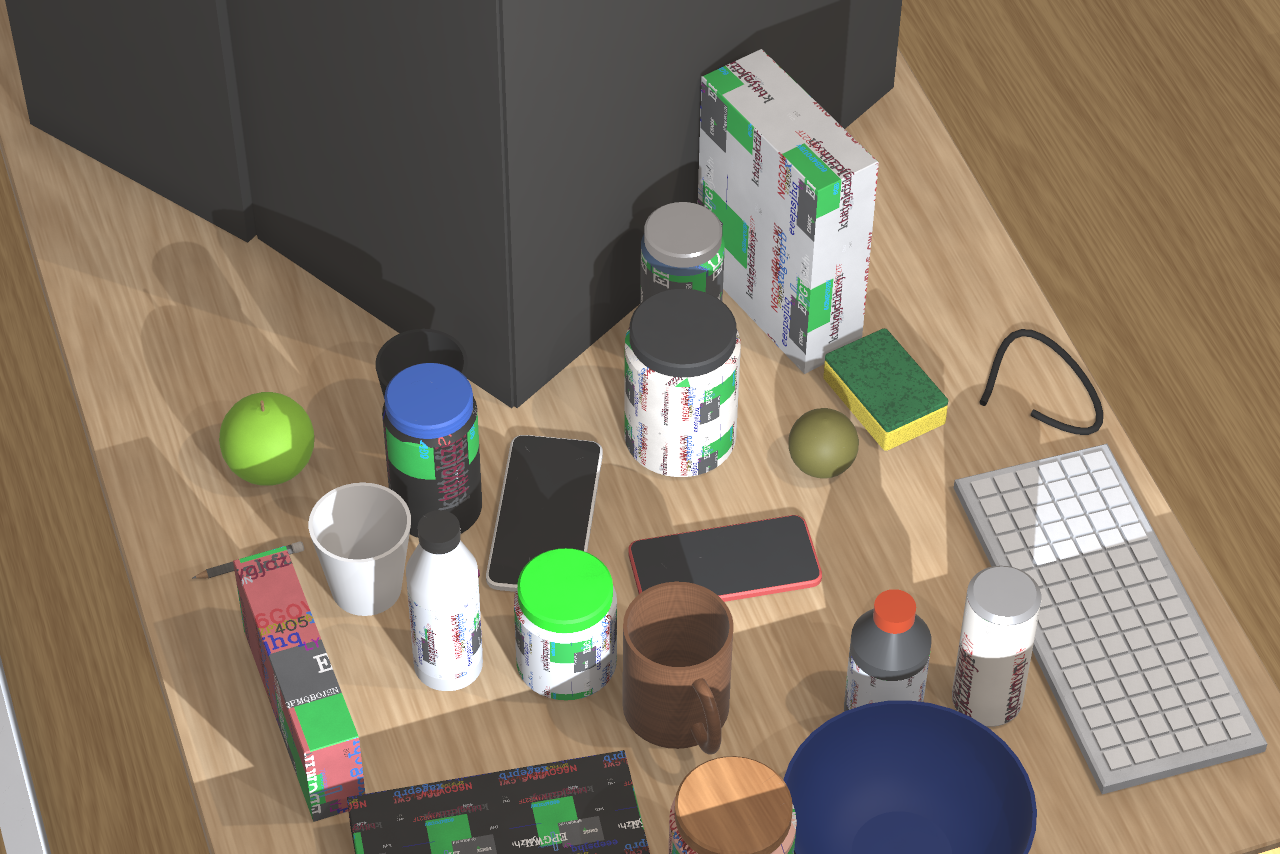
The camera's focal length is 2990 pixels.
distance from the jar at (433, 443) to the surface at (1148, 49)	6.0 ft
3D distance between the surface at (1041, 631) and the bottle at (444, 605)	1.5 ft
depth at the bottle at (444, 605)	7.1 ft
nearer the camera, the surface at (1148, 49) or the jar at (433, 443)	the jar at (433, 443)
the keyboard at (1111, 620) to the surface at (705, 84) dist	1.7 ft
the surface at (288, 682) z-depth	7.0 ft
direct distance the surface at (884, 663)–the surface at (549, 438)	1.3 ft
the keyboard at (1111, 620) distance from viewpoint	7.4 ft
